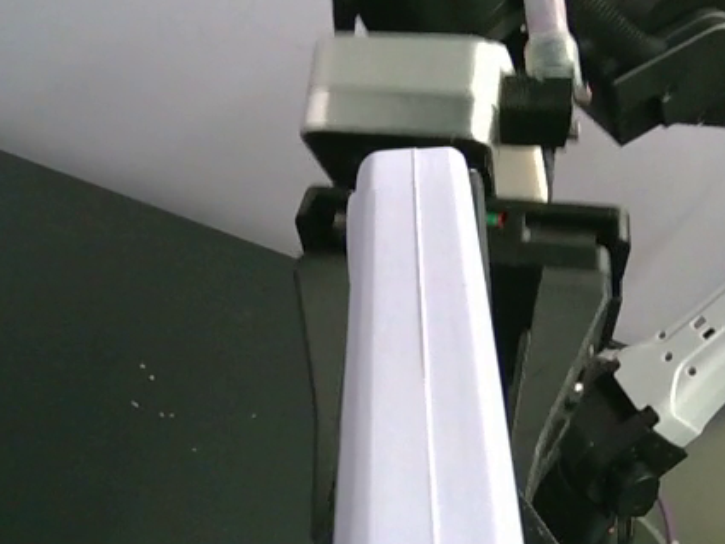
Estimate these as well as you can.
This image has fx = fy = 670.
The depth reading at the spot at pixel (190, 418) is 51 cm.
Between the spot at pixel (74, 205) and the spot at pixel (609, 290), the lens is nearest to the spot at pixel (609, 290).
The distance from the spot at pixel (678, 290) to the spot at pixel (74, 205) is 64 cm.
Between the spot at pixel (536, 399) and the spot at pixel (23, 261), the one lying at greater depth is the spot at pixel (23, 261).
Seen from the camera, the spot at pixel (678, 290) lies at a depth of 73 cm.
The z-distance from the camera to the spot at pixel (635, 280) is 73 cm.
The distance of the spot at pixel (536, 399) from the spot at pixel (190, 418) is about 39 cm.
